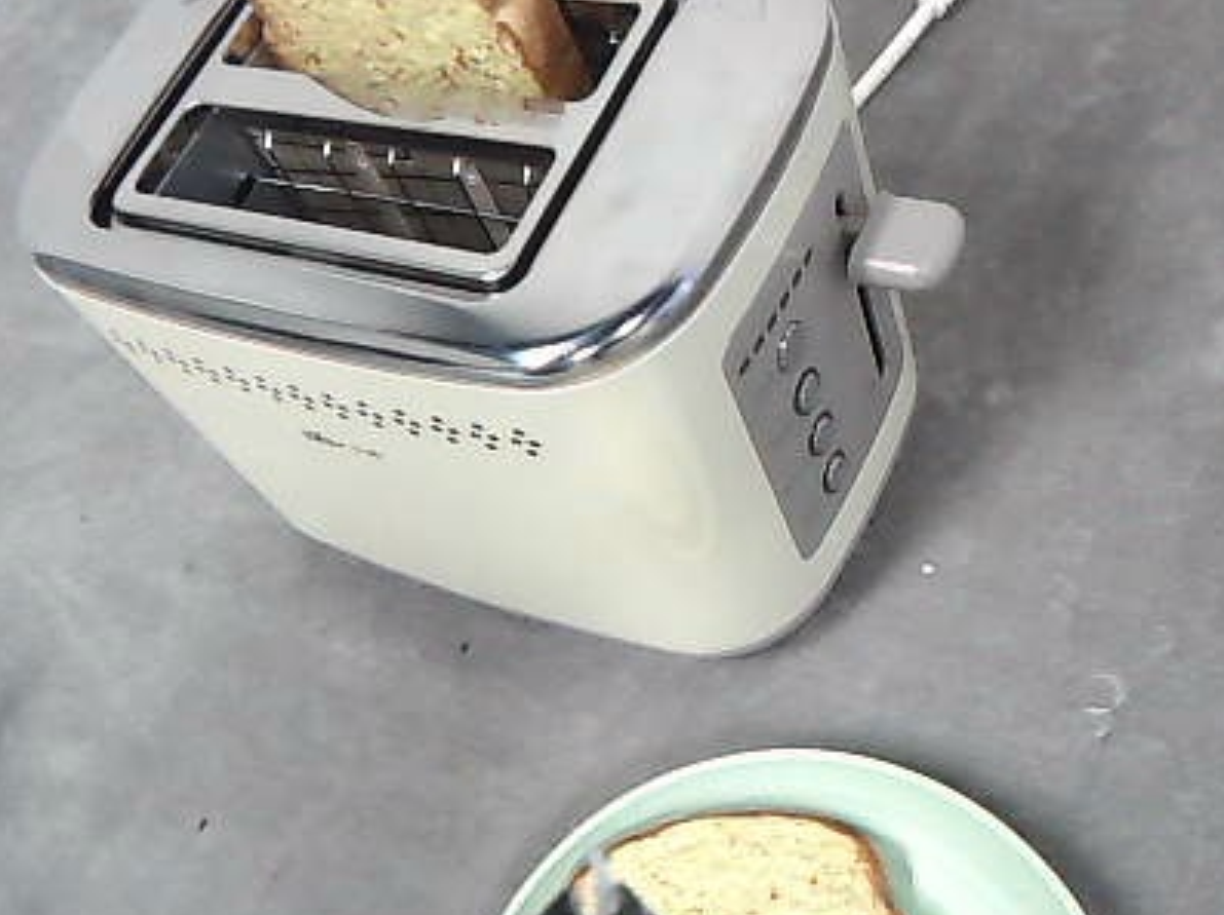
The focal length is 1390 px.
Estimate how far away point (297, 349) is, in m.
0.38
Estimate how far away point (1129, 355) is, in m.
0.49
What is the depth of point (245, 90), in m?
0.43
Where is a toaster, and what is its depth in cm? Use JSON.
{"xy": [568, 361], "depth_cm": 34.1}
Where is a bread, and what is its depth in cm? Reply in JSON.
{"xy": [420, 16], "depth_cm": 40.1}
